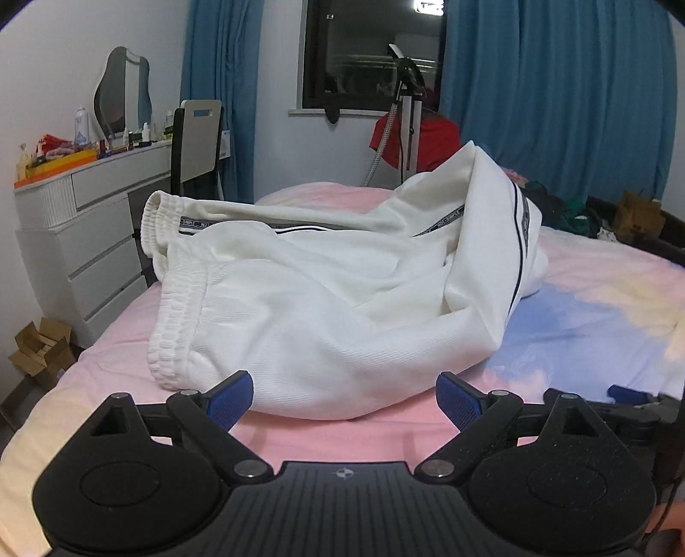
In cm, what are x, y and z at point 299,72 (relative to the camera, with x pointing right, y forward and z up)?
(-30.0, 169.7, 146.4)

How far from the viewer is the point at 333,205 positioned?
655mm

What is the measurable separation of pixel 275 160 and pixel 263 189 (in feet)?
0.762

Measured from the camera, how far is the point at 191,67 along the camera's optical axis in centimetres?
167.0

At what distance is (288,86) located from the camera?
1.756m

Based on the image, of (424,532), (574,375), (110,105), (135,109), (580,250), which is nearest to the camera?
(424,532)

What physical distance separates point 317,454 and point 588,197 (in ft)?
7.036

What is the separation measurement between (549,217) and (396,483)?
147.8 cm

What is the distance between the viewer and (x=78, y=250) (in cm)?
84.9

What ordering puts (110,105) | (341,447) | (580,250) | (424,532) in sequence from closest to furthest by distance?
(424,532) < (341,447) < (580,250) < (110,105)

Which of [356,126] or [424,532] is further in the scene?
[356,126]

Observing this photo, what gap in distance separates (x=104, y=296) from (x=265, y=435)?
1.202 metres

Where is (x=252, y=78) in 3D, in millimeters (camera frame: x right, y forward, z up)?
(-616, 1694, 1453)

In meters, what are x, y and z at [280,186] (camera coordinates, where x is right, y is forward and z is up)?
(-0.448, 2.089, 0.763)

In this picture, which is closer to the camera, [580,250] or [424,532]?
[424,532]

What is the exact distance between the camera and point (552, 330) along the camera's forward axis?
13.18 inches

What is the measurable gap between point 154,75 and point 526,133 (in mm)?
2383

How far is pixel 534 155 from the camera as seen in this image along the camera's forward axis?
60.40 inches

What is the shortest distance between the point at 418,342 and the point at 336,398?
74mm

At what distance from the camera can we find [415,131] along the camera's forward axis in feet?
4.356

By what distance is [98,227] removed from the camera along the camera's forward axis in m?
0.931

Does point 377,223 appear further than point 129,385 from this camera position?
Yes

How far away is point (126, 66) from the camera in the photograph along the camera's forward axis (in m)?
1.170
